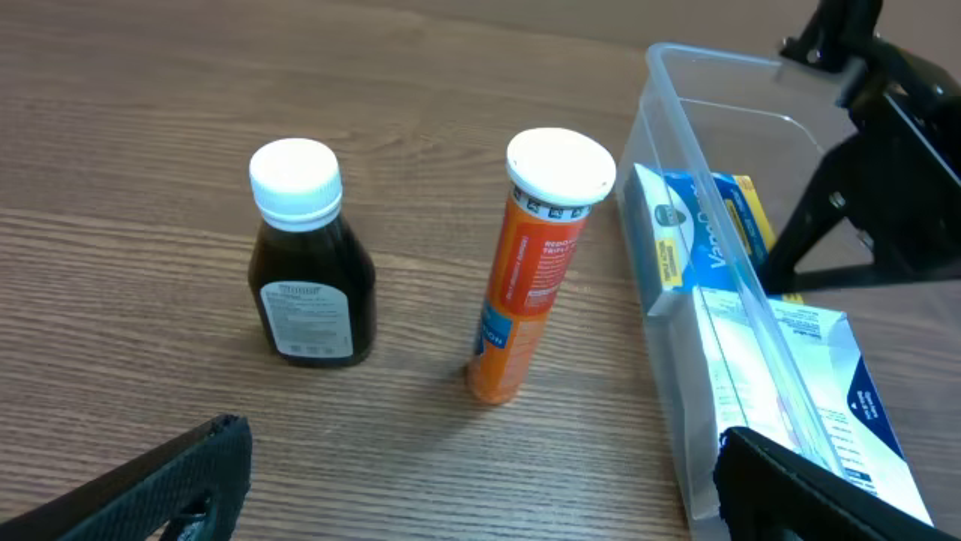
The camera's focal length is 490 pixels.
Prompt: What's the distance between the gripper's fingertips and the white cap at (295,172)?
Response: Around 11.5 centimetres

Prompt: Give the horizontal offset in the image from the fingertips to the container at (562,167).
Response: Right by 2.4 centimetres

Prompt: Looking at the image, how far left or right of the fingertips is the brown bottle?
Response: Left by 6.4 centimetres

Prompt: Ignoring left-right and up-down, how far ahead of the fingers along the gripper's axis is the brown bottle?
Response: Around 9.7 centimetres

